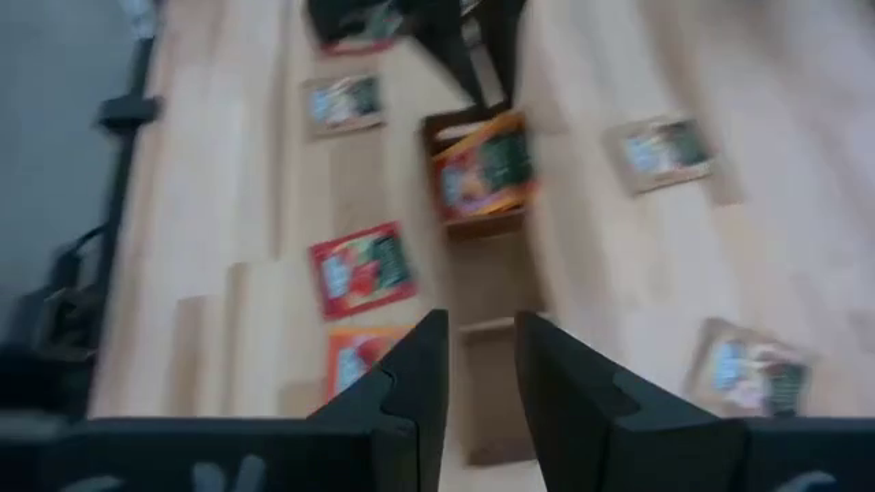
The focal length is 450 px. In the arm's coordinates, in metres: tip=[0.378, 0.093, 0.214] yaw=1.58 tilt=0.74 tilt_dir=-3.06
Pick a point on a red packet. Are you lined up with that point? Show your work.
Red packet: at (360, 264)
Going straight down, the gripper lands at: (473, 390)
Offset right in the image: about -0.089 m
Offset up in the image: about 0.097 m
Image right, in the arm's axes = (cos(yaw), sin(yaw)) = (cos(1.58), sin(1.58)) = (-0.009, 1.000)
Image up, in the arm's axes = (-sin(yaw), cos(yaw)) = (-1.000, -0.009)
Move = offset right * image right + offset up * image up = -0.089 * (-0.009, 1.000) + 0.097 * (-1.000, -0.009) = (-0.096, -0.090) m
Goal = tip + move = (0.378, 0.093) + (-0.096, -0.090) = (0.282, 0.003) m
Distance to move = sqrt((-0.096)^2 + (-0.090)^2) = 0.132 m
Lined up (within 0.02 m)? 0.132 >= 0.02, so no
